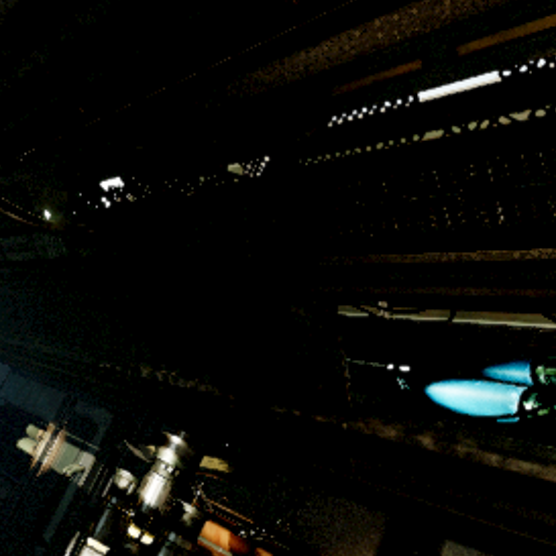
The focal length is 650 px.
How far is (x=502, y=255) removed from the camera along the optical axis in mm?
3441

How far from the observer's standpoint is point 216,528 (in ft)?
24.5

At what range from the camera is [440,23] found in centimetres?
313

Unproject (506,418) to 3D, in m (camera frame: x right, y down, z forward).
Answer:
(1.43, 0.91, 4.63)

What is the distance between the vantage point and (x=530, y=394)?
16.2 feet

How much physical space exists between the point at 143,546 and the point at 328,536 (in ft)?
6.14

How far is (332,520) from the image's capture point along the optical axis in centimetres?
650

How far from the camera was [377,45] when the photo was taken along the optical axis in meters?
3.38

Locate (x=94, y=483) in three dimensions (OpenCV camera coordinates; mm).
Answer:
(-2826, 3127, 9637)

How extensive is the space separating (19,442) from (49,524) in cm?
277

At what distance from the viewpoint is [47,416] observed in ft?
37.7

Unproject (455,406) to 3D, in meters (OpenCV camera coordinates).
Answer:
(1.27, 0.96, 5.28)

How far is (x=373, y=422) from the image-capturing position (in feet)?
17.1

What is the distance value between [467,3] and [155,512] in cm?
484

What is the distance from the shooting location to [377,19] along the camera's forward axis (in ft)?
10.6
